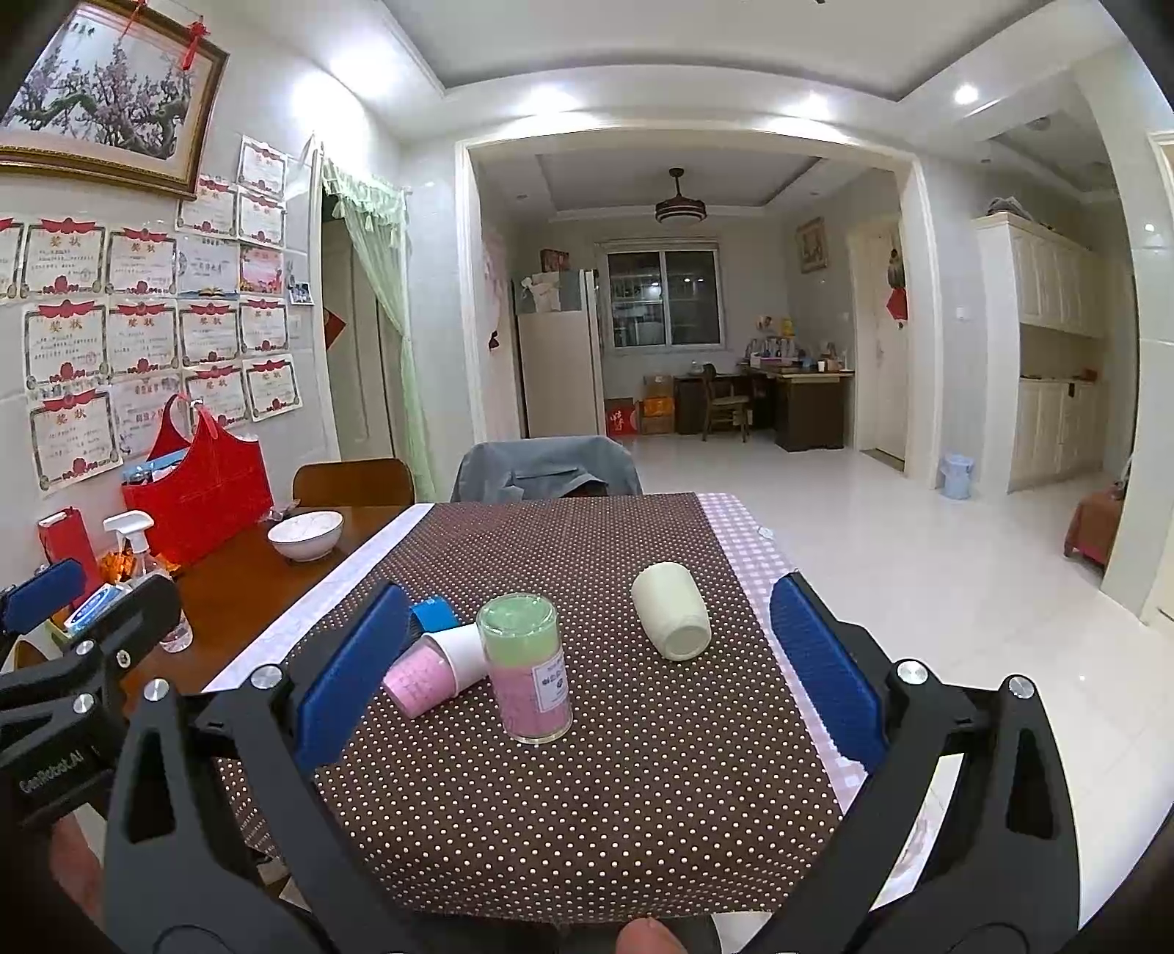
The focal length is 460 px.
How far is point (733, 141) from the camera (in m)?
2.36
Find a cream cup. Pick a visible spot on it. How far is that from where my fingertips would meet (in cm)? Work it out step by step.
Where the fingertips would meet: pixel (593, 579), depth ≈ 12.9 cm
Cream cup: pixel (670, 610), depth ≈ 45.2 cm
Forward = object depth - fingertip depth = 45.2 - 12.9 = 32.3 cm
Right of the fingertips ≈ 8.4 cm
Down from the fingertips ≈ 12.7 cm
Straight-line distance = sqrt(forward^2 + right^2 + down^2) = sqrt(32.3^2 + 8.4^2 + 12.7^2) = 35.7 cm
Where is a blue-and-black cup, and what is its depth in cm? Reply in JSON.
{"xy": [431, 613], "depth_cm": 47.3}
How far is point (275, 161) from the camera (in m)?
1.12
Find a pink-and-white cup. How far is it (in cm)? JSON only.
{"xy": [437, 668], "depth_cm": 38.4}
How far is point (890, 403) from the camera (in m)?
3.42
